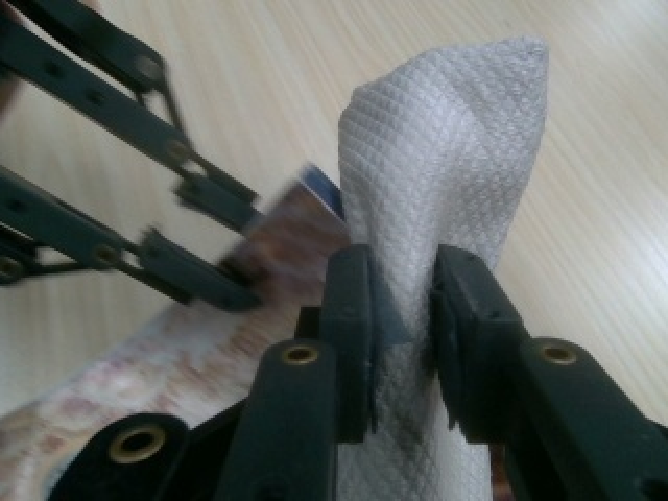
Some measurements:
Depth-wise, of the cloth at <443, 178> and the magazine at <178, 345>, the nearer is the cloth.
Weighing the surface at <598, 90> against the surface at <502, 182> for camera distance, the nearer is the surface at <502, 182>.
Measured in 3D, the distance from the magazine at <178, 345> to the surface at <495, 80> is fifteen centimetres.
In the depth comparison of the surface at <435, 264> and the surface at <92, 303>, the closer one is the surface at <435, 264>.
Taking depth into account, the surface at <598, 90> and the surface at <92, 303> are thirty-five centimetres apart.
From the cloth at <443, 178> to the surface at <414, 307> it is three centimetres.
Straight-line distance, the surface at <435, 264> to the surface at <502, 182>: three centimetres.
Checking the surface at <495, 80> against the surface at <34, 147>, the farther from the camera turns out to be the surface at <34, 147>.
